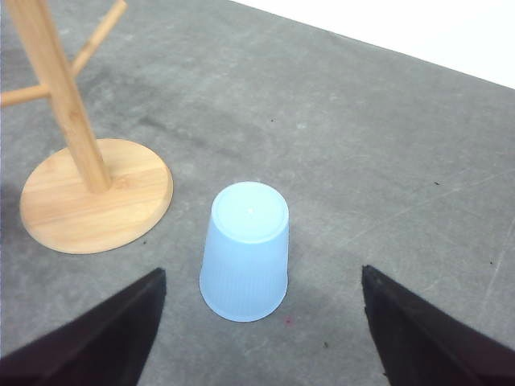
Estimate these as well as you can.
breadth of the blue cup @ (244, 273) = 0.065 m
the blue cup @ (244, 273) distance from viewpoint = 0.271 m
